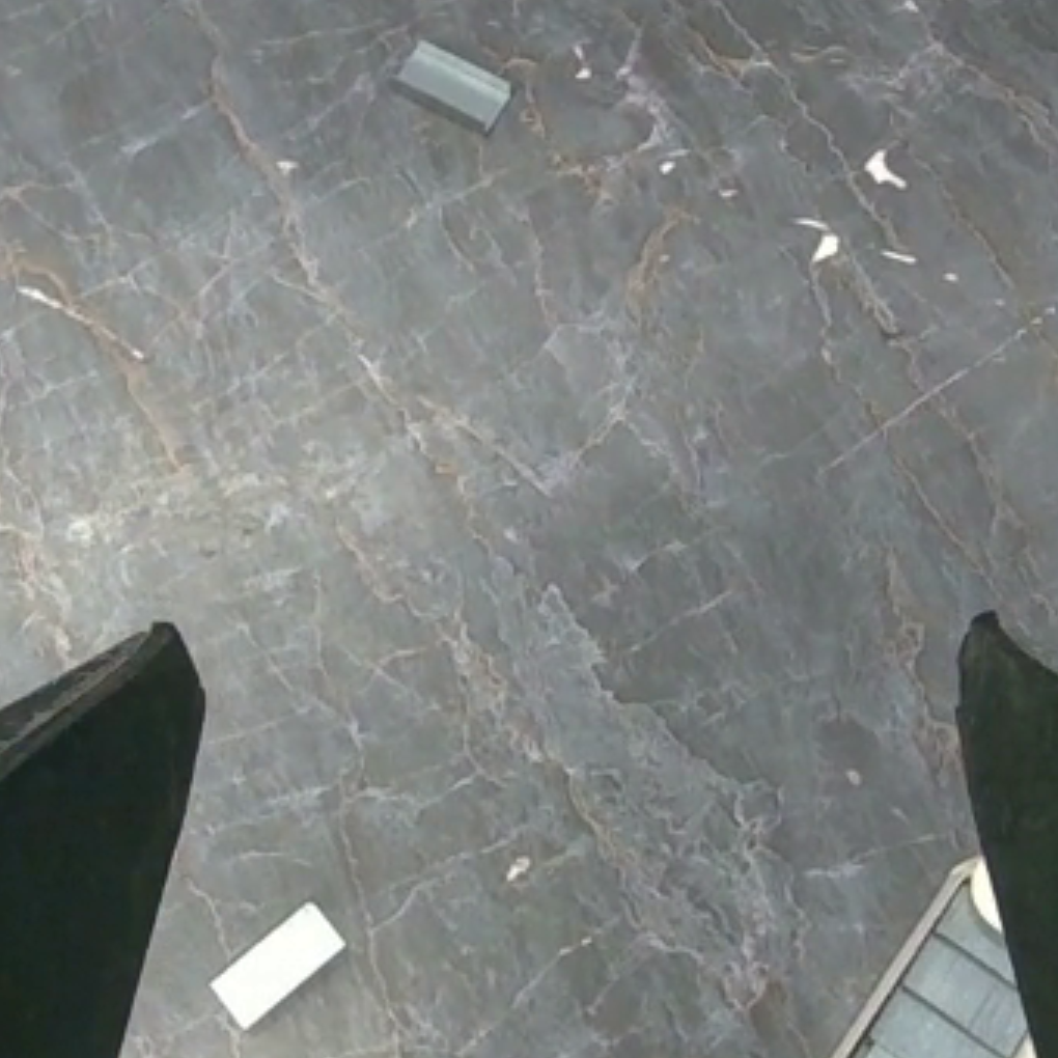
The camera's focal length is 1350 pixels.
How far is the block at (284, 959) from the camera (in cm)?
27.0
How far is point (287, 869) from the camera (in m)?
0.279
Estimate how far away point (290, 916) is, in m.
0.276
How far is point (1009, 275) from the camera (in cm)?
31.9
